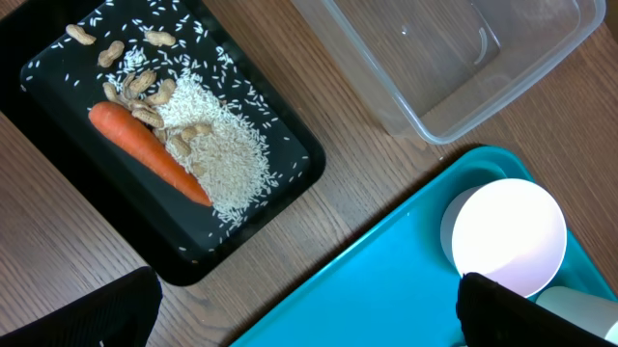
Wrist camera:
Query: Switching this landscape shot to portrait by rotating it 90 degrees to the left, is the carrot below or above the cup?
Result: below
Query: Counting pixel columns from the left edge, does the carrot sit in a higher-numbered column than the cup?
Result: no
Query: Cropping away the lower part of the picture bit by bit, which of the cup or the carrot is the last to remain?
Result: the carrot
